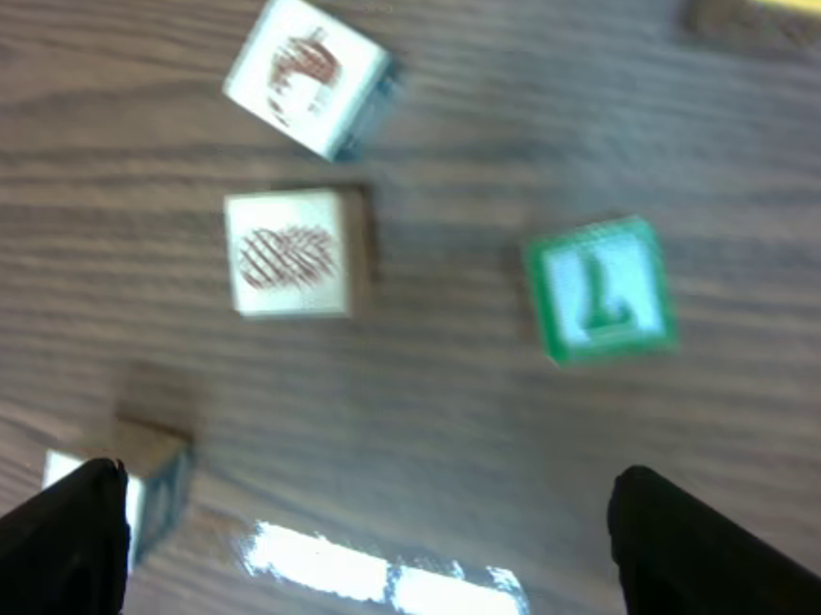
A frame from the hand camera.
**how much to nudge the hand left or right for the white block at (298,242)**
Left 0.022 metres.

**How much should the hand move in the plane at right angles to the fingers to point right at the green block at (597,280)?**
Right 0.048 metres, up 0.010 metres.

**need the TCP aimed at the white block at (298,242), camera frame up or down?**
Up.

